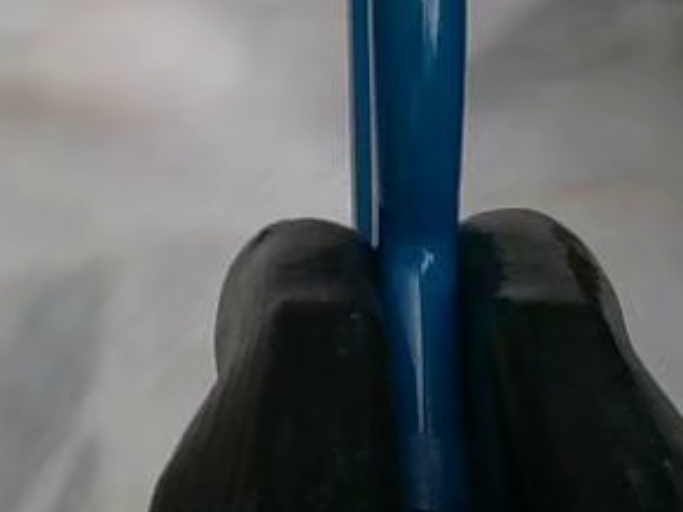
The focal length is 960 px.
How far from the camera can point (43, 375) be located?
708 mm

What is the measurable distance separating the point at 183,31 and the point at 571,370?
0.756m

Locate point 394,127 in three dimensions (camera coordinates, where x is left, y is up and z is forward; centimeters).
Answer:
(-0.5, 1.2, 8.7)

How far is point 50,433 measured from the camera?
0.697 metres

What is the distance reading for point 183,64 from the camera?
30.61 inches

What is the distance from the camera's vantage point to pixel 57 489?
27.06 inches

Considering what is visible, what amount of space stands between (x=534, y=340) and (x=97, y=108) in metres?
0.741

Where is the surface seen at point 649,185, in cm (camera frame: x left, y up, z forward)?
(-26.1, 6.0, 80.3)

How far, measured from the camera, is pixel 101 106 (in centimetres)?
76.9

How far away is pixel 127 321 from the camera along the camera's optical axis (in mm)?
721

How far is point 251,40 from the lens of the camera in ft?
2.570

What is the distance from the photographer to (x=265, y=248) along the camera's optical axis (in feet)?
0.314

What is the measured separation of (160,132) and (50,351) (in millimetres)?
193

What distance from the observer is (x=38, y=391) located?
2.313 feet

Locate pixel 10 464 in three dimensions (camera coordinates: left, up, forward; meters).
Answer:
(0.239, -0.150, 0.691)

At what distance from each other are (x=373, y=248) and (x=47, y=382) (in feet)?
2.161

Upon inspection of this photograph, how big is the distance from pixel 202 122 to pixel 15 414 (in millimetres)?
267
